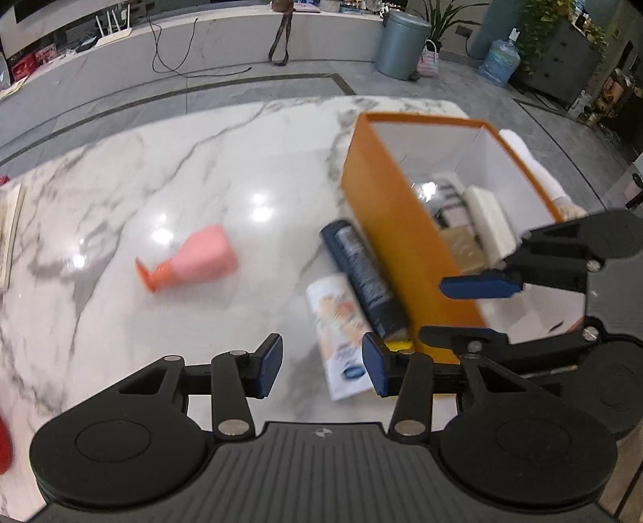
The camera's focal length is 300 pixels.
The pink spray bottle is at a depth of 270 millimetres.
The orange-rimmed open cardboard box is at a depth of 285 millimetres.
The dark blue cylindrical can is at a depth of 298 millimetres.
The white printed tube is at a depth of 271 millimetres.
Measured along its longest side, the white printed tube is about 115 millimetres.
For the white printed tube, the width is 50 millimetres.
